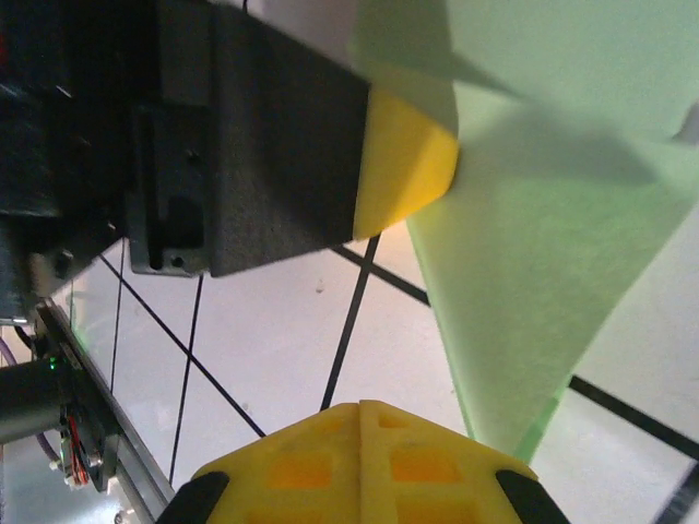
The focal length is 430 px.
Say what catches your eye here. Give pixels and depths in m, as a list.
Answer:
- paper (546, 251): 0.108 m

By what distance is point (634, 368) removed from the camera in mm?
98

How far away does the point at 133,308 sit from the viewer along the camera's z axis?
28.9 centimetres

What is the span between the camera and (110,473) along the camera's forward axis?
341 mm

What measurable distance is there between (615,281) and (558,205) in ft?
0.072

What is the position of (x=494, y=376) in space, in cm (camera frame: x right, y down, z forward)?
(4.1, 3.1, 12.1)

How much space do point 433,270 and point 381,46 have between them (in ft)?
0.239

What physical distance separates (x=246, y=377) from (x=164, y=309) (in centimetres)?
8.6

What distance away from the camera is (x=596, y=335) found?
0.102 meters

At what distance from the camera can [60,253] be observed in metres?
0.085

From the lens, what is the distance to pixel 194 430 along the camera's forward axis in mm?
245

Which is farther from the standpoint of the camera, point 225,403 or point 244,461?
point 225,403

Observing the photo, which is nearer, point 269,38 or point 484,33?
point 269,38

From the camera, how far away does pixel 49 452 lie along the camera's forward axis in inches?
16.62

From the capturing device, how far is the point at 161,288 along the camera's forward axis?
0.257m

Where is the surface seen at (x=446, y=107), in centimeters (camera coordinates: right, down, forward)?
(2.8, -4.6, 12.3)

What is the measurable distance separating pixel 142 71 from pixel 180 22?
1.3 cm

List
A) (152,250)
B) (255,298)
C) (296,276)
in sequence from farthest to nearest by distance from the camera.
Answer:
(255,298) → (296,276) → (152,250)
